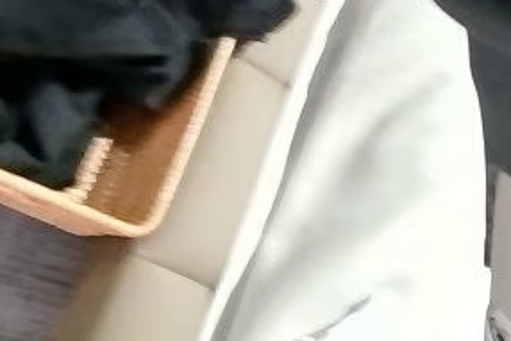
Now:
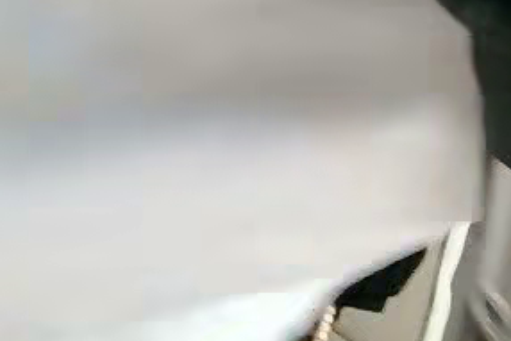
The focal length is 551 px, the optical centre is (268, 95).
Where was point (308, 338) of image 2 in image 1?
[219, 58]
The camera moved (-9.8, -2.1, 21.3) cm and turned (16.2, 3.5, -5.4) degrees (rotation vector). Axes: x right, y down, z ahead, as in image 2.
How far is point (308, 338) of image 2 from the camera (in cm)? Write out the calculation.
In image 1: (219, 58)
Lens distortion: small
Corrected for the turn = (219, 58) rotated by (-16.2, -3.5, 5.4) degrees = (180, 210)
Parallax in x = 180 − 308 = -128 px
Pixels from centre = 180 − 268 = -88 px
Depth = (focal length × move right − pixels from centre × move ahead) / parallax = (551 × (-9.8) − (-88) × 21.3) / (-128) = (-5399.8 − (-1874.4)) / (-128) = -3525.4 / (-128) = 27.5 cm
